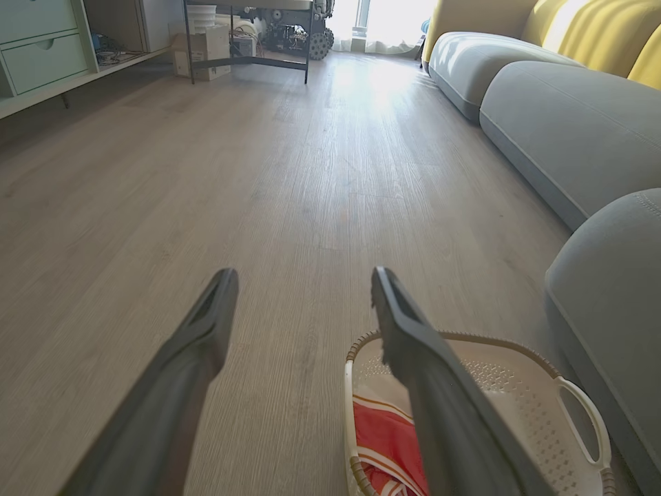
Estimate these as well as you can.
camera range to point (x=142, y=328)	0.63 metres
point (x=466, y=98) depth from viewpoint	1.80 metres
farther from lens, point (x=250, y=25) or point (x=39, y=44)	point (x=250, y=25)
3D distance between point (x=354, y=440) and point (x=453, y=171)	1.20 metres
front-most of point (x=365, y=149), point (x=354, y=440)	point (x=354, y=440)
depth at point (x=453, y=171)	1.35 metres
3D distance between point (x=365, y=149) and point (x=142, y=328)	1.12 metres
